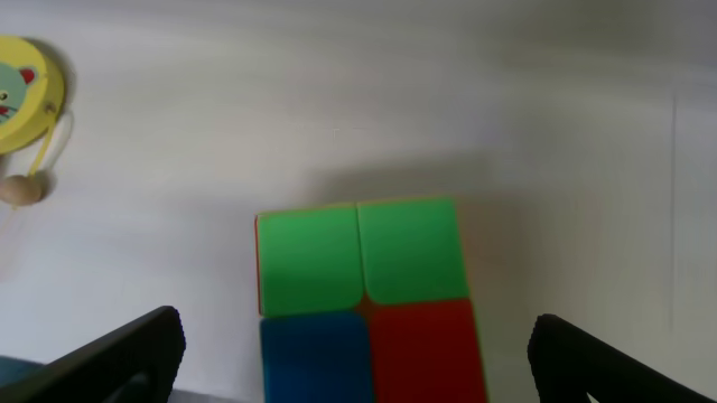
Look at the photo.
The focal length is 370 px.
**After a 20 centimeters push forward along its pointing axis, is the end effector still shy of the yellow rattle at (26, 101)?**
no

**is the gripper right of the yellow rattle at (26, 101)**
yes

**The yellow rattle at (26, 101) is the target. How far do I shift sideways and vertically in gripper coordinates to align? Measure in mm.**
137 left, then 41 up

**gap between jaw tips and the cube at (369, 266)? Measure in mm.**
15

